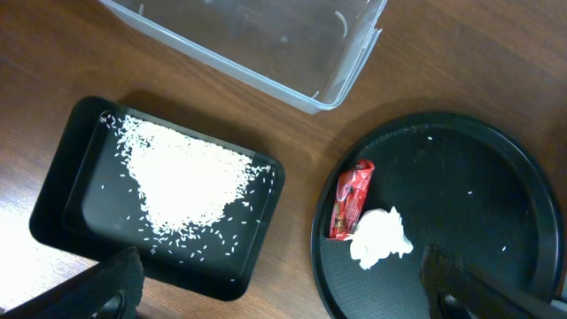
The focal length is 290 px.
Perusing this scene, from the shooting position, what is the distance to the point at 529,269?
1.381 feet

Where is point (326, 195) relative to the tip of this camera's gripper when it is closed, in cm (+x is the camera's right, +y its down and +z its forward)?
(5.7, 1.4, 29.3)

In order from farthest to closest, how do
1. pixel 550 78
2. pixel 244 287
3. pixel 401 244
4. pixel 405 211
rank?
pixel 550 78
pixel 405 211
pixel 401 244
pixel 244 287

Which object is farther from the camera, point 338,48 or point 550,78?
point 550,78

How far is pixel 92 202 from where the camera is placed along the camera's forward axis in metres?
0.37

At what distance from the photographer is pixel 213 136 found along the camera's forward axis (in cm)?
39.2

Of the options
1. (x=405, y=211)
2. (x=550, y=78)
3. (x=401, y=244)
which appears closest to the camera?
(x=401, y=244)

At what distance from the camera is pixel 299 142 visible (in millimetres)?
401

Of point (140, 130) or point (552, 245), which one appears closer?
point (140, 130)

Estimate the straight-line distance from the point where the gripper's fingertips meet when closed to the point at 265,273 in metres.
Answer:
0.32

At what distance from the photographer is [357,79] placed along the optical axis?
16.19 inches

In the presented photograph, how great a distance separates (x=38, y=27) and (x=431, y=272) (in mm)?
516

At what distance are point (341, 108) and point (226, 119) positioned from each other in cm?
16.2

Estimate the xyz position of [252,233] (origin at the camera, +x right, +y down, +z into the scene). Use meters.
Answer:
(-0.043, 0.099, 0.389)

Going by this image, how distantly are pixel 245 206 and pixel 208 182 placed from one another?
0.06 meters

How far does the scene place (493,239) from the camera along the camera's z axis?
41.8 cm

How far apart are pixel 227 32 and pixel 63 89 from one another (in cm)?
23.1

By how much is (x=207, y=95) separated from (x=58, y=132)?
20.2 cm

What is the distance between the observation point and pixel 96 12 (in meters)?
0.38

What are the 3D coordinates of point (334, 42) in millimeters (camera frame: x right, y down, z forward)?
(71, -168, 408)

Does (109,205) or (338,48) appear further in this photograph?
(338,48)

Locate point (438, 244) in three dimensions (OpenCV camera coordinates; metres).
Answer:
(0.222, 0.121, 0.411)

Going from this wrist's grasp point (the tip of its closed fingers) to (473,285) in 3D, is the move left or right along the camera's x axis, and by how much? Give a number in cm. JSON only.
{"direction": "right", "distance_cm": 4.7}

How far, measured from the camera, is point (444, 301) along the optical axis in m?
0.08

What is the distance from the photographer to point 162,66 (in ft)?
1.28

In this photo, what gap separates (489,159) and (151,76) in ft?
1.63

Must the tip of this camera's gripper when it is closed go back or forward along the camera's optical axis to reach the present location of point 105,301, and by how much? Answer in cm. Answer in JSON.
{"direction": "back", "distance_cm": 1.9}
